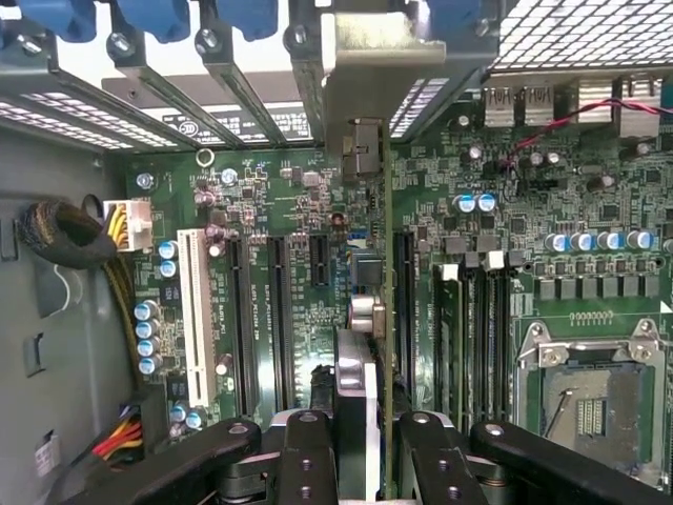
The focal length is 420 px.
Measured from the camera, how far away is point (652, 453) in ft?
0.696

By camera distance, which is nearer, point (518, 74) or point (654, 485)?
point (518, 74)

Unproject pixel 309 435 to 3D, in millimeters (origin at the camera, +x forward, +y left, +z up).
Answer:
(97, 6, -42)

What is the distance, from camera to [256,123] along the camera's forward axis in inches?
6.18

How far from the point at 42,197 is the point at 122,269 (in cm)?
5.2

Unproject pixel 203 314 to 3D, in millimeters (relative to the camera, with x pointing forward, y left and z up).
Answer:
(199, 64, -27)

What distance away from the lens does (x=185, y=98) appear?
12.3cm

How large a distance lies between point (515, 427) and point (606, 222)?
150 millimetres

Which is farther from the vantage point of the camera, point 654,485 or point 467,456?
point 654,485

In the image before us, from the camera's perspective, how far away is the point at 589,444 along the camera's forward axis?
8.36 inches

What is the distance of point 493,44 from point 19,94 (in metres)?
0.120

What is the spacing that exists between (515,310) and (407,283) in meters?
0.058

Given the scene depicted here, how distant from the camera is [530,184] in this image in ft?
0.626

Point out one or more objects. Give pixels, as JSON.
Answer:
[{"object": "gpu", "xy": [387, 316]}]

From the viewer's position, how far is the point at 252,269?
207mm

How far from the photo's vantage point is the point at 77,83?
10.5 centimetres

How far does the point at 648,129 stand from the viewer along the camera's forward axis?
172 millimetres

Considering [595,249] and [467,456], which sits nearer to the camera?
[467,456]
